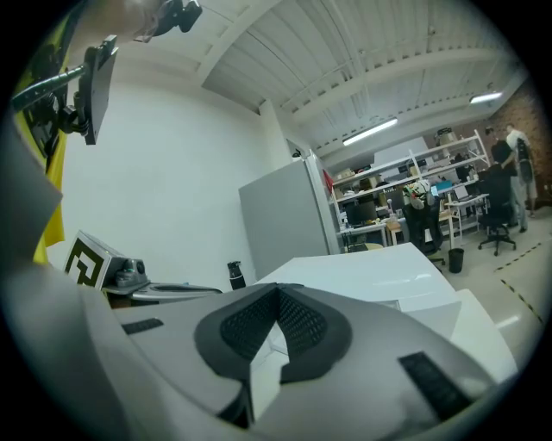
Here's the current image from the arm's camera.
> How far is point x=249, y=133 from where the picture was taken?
131.8 centimetres.
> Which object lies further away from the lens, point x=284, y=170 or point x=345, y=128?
Point x=345, y=128 lies farther out.
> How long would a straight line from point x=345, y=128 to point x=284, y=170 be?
Looks like 293.0 centimetres.
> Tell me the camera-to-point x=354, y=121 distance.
Roughly 217.1 centimetres.
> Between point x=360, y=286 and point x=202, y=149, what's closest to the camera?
Point x=360, y=286 is the nearer one.
